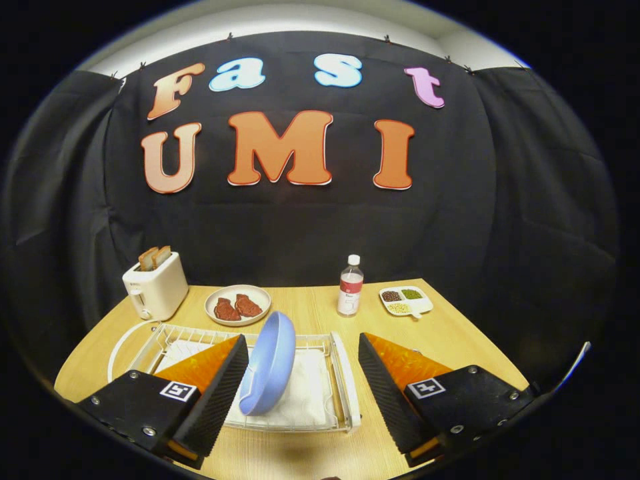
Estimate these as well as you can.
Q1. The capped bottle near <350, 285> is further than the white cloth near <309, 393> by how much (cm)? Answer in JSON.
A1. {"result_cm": 23}

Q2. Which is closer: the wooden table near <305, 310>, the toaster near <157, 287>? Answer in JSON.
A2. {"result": "toaster"}

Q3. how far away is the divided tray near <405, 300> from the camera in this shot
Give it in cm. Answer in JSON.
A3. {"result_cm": 59}

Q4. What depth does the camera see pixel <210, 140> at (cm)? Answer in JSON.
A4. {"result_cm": 61}

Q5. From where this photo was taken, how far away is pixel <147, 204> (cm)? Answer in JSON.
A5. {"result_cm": 65}

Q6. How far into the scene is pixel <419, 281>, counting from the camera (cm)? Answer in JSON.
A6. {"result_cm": 76}

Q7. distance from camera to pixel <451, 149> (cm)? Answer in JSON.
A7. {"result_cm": 68}

